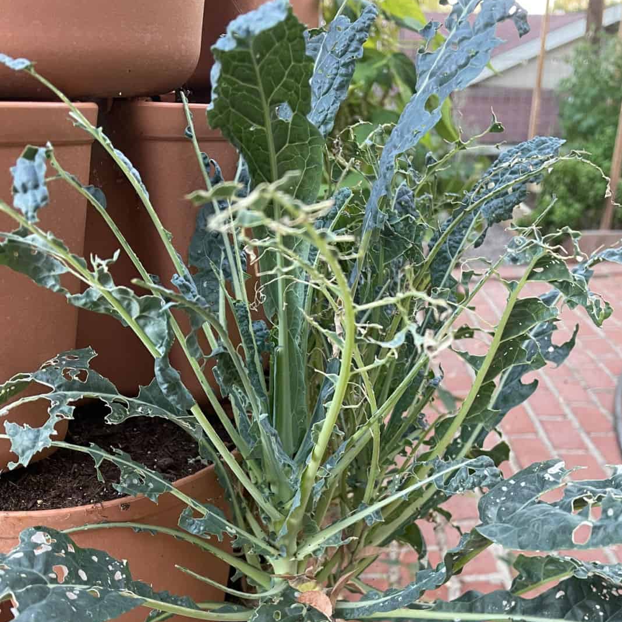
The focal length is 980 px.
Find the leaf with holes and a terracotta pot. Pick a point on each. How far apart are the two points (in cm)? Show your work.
Leaf with holes: pixel (268, 98), depth ≈ 66.1 cm
Terracotta pot: pixel (175, 213), depth ≈ 86.3 cm
Gap in the image plane ≈ 10.2 cm
Depth gap = 86.3 − 66.1 = 20.2 cm
Distance = √(gap in the image plane² + depth gap²) = √(10.2² + 20.2²) = 22.6 cm
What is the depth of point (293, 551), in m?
0.80
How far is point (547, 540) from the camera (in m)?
0.67
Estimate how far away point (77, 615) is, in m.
0.66
